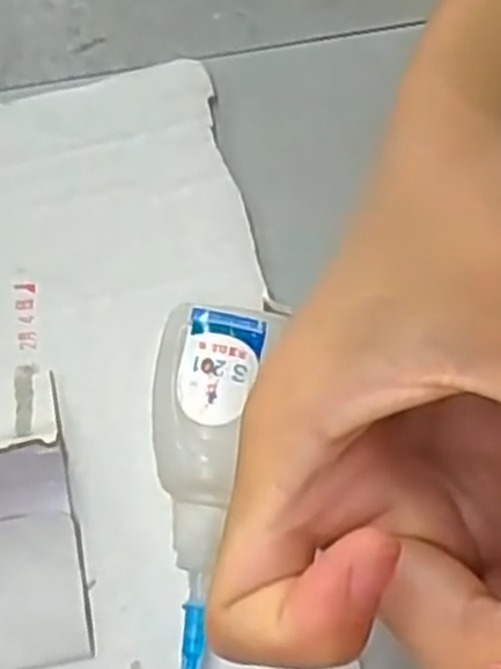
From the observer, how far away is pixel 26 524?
0.234 m

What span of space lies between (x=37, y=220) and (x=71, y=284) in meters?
0.024

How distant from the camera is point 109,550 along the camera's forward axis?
0.234 metres

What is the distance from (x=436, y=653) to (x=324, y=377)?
0.167 feet

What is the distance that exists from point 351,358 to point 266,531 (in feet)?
0.116

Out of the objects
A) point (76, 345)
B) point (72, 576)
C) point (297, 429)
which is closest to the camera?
point (297, 429)

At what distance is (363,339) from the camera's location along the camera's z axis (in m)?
0.169

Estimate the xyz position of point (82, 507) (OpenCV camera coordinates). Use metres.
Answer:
(-0.045, 0.046, 0.237)

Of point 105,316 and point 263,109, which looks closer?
point 105,316

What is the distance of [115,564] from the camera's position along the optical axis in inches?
9.20

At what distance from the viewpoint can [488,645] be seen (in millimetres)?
156

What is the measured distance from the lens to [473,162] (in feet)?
0.589

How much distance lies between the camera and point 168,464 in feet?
0.743

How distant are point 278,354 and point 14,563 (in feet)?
0.341

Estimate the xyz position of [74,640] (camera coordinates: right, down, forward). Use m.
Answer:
(-0.045, 0.077, 0.226)

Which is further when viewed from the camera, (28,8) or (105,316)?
(28,8)

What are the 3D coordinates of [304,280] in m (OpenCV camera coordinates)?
(0.016, -0.016, 0.264)

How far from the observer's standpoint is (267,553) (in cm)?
16.6

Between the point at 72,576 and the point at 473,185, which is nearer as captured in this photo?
the point at 473,185

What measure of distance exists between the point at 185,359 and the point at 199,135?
8.1 centimetres

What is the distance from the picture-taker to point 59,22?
0.294 meters

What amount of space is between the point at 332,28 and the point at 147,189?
0.280 ft

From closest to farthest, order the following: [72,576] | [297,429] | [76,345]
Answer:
[297,429] < [72,576] < [76,345]
